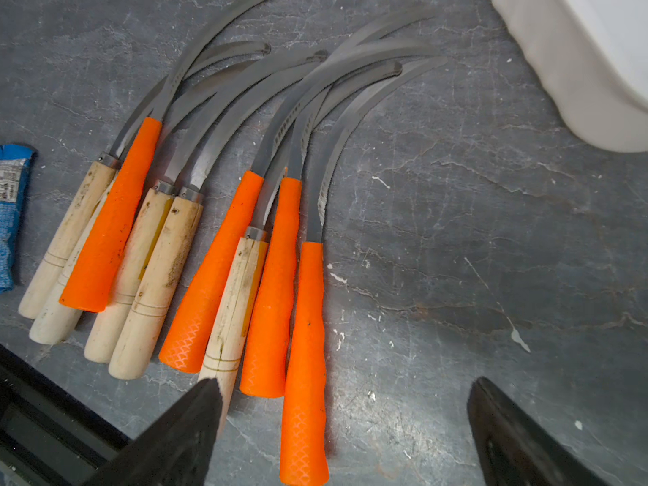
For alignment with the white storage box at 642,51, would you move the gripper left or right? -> right
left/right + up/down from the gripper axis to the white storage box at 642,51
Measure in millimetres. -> right 195 mm; up 104 mm
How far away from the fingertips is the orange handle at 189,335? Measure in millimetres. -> approximately 159 mm
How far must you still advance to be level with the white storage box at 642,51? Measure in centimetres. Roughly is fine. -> approximately 16 cm
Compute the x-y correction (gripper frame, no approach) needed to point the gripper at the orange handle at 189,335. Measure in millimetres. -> left 115 mm; down 65 mm
